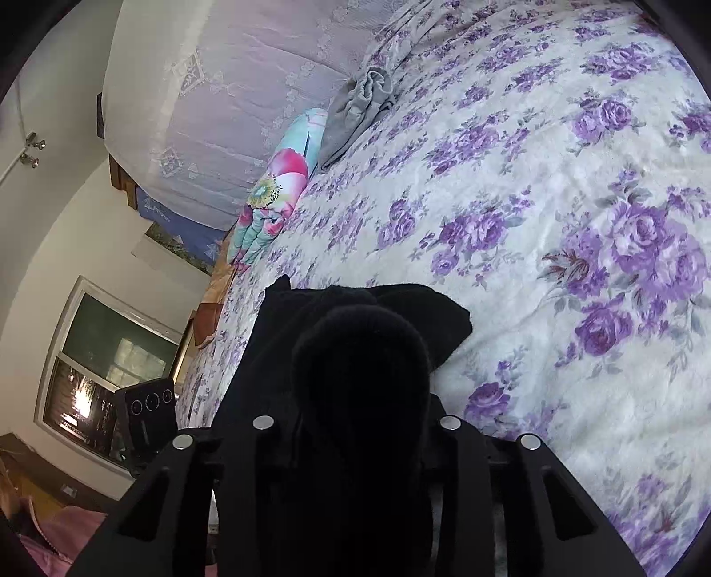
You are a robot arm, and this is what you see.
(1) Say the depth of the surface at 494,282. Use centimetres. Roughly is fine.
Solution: 11
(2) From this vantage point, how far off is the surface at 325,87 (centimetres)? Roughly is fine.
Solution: 61
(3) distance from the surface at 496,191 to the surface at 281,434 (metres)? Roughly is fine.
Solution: 0.15
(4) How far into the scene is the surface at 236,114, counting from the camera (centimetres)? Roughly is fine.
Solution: 70
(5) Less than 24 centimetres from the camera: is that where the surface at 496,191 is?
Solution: yep
